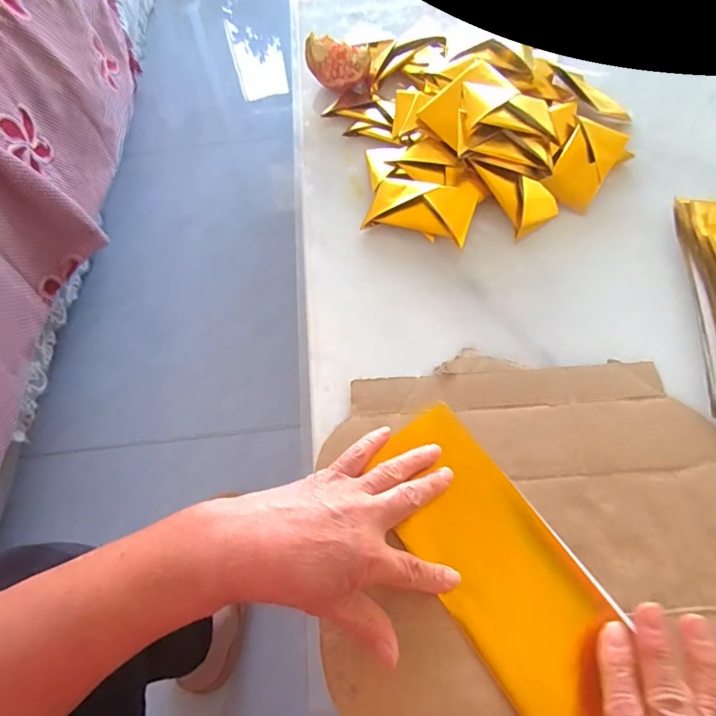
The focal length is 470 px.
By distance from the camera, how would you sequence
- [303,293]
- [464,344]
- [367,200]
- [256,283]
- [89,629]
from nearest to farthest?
[89,629], [464,344], [303,293], [367,200], [256,283]

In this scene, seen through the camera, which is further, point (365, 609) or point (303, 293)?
point (303, 293)

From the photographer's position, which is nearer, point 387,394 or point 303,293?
point 387,394

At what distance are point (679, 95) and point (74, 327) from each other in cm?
104.6

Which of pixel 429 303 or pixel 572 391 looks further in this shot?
pixel 429 303

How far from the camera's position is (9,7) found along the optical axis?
82.7 centimetres

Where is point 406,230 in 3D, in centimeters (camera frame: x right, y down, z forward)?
(5.0, -12.9, 47.7)

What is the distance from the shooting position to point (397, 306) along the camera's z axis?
0.433 m

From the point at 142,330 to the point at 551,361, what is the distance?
831 mm

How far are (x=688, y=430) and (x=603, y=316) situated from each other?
0.113 metres

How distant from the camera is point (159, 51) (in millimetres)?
1614

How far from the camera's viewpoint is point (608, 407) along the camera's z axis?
37.4 centimetres

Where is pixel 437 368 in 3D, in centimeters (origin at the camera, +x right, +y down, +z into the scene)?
(6.8, 0.9, 40.0)

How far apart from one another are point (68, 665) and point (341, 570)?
144mm

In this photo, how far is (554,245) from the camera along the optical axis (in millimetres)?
453

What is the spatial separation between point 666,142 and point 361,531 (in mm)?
536

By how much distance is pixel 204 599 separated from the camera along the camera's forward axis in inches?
9.87

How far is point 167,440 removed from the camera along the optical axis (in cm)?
84.5

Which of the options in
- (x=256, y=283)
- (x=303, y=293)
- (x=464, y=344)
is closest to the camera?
(x=464, y=344)

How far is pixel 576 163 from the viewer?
48.2 centimetres

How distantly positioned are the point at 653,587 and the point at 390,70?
60.2 cm

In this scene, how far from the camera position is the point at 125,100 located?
3.855 feet

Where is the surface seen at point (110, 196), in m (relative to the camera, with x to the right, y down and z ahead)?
(-0.560, -0.365, 1.057)
